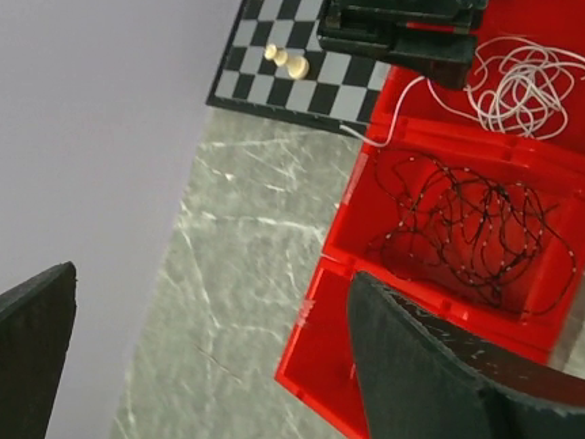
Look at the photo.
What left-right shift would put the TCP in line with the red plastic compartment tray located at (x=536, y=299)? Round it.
right by 21 centimeters
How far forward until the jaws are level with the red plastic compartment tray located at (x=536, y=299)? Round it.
around 11 centimeters
